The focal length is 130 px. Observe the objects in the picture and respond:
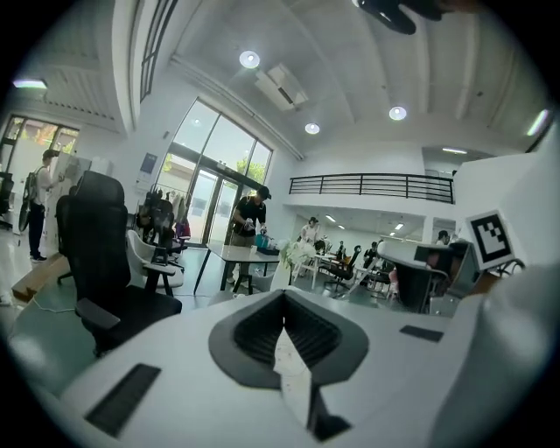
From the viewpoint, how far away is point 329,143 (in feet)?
15.41

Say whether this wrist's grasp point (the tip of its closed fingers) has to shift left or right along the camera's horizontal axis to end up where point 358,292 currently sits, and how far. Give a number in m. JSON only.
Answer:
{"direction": "right", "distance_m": 1.858}

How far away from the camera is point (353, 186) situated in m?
3.96

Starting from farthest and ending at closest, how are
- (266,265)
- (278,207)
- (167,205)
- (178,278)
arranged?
(278,207)
(266,265)
(167,205)
(178,278)

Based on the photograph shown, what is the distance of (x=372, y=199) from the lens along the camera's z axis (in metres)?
3.46

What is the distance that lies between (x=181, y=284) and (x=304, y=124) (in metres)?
6.09

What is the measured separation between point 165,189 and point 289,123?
5018 millimetres

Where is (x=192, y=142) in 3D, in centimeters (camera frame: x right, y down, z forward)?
(-243.0, -228.2, 289.1)

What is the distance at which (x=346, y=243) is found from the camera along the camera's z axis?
5.84 metres

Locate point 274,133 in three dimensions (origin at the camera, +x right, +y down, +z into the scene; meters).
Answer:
(-0.217, -3.399, 4.329)

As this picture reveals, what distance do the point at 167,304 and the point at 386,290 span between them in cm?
423.1

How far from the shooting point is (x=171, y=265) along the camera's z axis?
1.83 metres

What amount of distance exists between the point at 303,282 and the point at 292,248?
276.2 cm

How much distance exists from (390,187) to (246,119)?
16.788 feet

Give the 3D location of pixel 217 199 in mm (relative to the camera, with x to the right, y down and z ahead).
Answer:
(-1932, -765, 3806)

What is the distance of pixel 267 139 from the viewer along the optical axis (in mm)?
4466

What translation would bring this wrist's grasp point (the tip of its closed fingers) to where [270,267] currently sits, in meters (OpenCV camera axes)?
(-0.248, 1.045, 3.181)

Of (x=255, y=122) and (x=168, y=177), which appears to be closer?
(x=168, y=177)

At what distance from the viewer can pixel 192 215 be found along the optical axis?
10.969ft

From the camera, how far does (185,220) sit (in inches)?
112.53

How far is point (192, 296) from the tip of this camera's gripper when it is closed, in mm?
1953

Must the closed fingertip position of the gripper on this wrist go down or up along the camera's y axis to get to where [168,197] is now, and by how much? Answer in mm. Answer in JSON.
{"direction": "up", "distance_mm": 706}

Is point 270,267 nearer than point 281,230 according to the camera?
Yes

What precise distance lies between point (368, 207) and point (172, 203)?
207.54 inches

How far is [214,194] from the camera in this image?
372.5cm

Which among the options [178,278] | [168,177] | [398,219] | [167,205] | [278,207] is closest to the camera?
[178,278]

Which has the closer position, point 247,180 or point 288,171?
point 247,180
